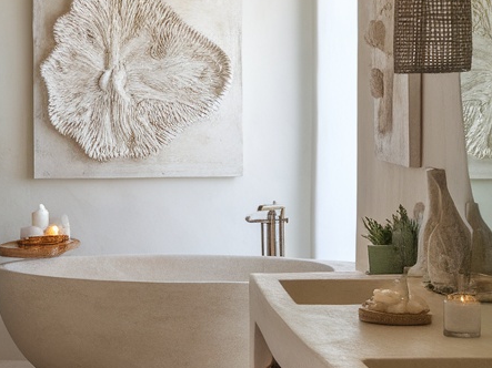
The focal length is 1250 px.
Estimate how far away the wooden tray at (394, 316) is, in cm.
247.9
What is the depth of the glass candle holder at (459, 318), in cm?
228.9
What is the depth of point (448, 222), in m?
2.736
